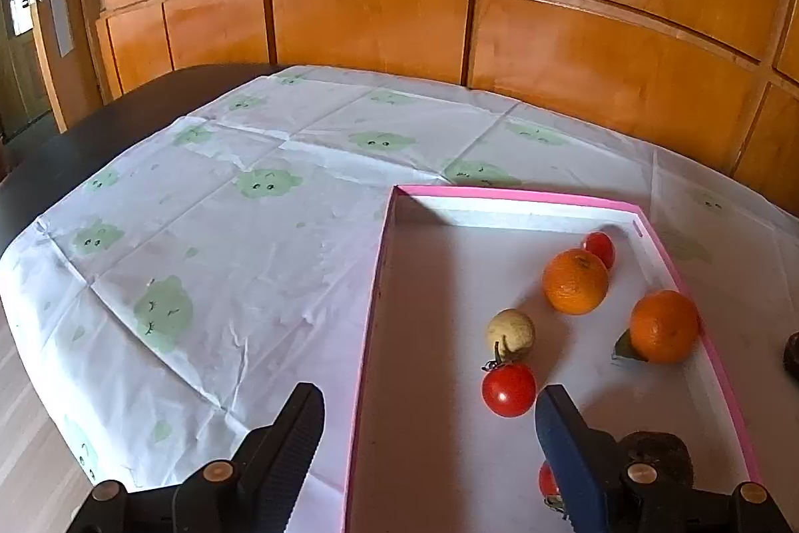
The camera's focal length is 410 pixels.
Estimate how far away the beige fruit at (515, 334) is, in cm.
20.5
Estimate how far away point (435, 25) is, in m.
0.486
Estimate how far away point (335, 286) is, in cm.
24.8
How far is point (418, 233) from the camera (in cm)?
28.1
